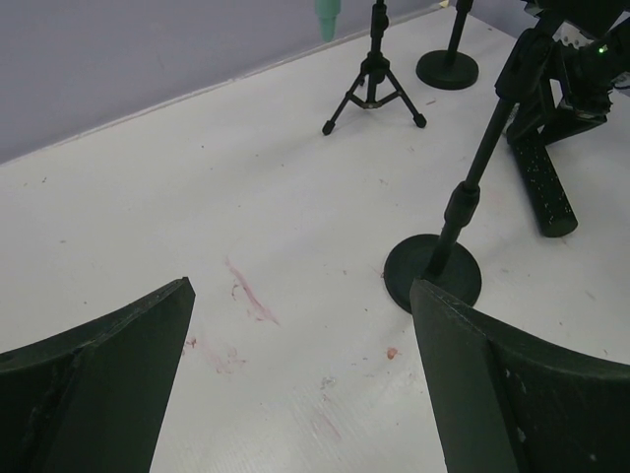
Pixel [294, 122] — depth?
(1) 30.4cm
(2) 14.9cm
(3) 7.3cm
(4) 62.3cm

4

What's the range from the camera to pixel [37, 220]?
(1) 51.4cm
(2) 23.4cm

1

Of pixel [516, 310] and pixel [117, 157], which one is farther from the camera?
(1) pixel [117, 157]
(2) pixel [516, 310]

1

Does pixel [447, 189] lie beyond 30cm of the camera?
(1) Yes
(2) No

1

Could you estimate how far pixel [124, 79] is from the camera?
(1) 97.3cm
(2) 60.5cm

2

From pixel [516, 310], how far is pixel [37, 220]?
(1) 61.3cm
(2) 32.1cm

1

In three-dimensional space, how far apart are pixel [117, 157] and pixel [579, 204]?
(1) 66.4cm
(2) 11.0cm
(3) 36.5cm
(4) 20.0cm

1

